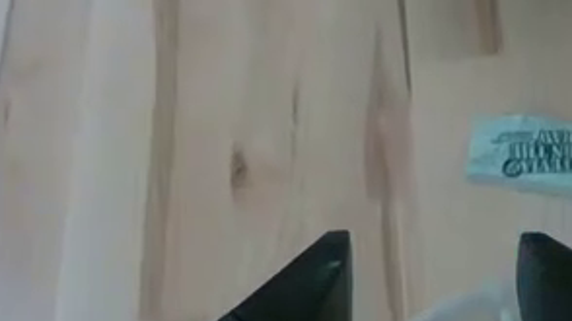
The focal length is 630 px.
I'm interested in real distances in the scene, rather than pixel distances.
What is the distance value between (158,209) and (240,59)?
0.273 feet

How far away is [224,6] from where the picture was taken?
0.334 m

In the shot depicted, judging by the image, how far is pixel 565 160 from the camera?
9.69 inches

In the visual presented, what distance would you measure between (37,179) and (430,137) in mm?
202

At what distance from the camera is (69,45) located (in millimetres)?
362

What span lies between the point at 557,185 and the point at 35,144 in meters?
0.261

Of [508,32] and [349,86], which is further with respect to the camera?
[349,86]

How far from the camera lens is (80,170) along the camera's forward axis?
0.335m

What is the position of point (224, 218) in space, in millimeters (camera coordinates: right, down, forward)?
(-27, 27, 298)

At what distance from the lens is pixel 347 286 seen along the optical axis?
9.1 cm

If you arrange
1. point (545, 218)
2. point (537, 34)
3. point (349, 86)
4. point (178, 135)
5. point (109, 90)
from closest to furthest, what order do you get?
point (545, 218)
point (537, 34)
point (349, 86)
point (178, 135)
point (109, 90)

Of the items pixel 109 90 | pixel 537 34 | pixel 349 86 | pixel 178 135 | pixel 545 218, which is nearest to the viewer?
pixel 545 218

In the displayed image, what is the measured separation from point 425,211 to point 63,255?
0.177 metres

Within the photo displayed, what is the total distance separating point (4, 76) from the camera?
371 millimetres

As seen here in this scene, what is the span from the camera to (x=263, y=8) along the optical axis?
1.068ft

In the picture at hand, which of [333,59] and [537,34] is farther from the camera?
[333,59]

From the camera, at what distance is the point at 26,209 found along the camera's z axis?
13.34 inches

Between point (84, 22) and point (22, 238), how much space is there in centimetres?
12.0

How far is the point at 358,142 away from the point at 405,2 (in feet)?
0.241

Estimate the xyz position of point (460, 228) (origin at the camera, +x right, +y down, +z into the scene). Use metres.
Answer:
(0.073, 0.029, 0.258)

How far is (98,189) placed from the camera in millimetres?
327

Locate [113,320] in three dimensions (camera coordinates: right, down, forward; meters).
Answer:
(-0.077, 0.073, 0.303)
